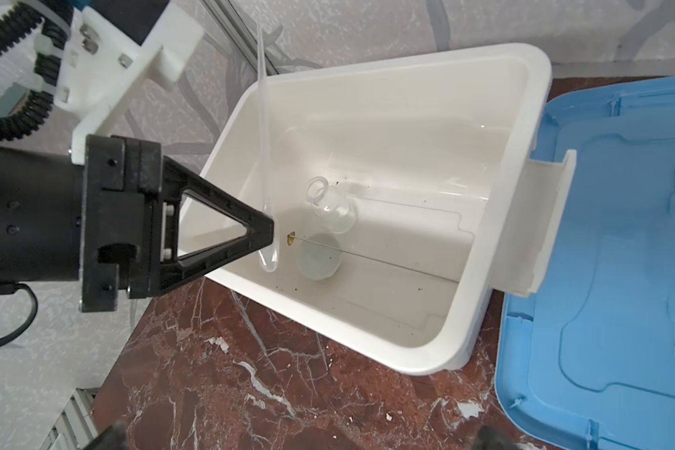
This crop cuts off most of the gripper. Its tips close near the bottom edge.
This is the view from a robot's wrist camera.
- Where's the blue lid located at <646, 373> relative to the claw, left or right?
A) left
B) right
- B
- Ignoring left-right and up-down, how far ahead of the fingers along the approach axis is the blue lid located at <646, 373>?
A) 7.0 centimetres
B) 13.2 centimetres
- B
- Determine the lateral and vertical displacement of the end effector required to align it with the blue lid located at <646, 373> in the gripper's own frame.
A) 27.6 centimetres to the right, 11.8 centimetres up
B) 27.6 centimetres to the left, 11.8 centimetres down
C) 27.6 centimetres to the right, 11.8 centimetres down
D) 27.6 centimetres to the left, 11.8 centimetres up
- C
